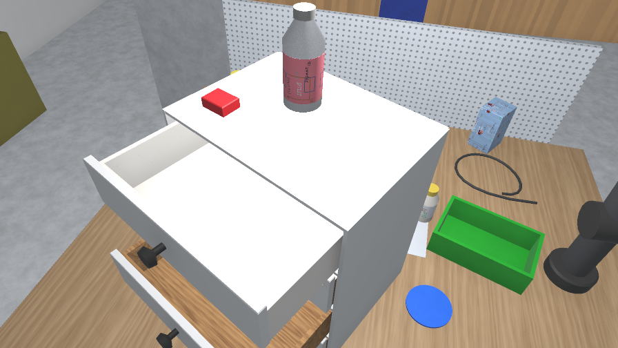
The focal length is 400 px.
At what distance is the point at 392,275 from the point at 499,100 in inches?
24.69

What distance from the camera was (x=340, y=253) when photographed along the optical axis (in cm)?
49.5

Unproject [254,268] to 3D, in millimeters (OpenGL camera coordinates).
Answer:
(-69, -121, -511)

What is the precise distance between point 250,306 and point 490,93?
49.62 inches

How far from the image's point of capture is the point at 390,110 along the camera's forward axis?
2.027 feet

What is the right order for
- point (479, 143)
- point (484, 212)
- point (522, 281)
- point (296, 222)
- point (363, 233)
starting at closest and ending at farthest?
point (363, 233)
point (296, 222)
point (522, 281)
point (484, 212)
point (479, 143)

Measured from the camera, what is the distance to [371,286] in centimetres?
68.6

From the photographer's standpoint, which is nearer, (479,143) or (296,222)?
(296,222)

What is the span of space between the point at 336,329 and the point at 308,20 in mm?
460

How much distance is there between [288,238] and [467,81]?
1.070 m

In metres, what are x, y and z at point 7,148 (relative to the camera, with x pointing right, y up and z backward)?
(-1.576, 0.132, -2.091)

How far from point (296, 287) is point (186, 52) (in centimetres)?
190.4

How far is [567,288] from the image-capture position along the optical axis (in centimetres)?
81.6

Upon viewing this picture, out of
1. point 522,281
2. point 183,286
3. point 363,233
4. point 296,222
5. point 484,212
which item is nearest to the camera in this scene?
point 363,233

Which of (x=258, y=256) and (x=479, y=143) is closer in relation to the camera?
(x=258, y=256)

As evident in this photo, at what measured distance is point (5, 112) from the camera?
82.39 inches

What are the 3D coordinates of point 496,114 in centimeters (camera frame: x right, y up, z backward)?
(49.8, 15.6, -105.8)

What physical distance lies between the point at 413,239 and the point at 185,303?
20.10 inches

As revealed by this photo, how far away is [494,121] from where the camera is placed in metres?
1.071

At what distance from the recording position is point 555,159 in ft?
3.700

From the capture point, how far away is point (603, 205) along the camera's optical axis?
2.360ft

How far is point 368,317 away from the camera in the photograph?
77.4 cm

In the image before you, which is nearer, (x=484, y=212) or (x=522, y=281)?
(x=522, y=281)
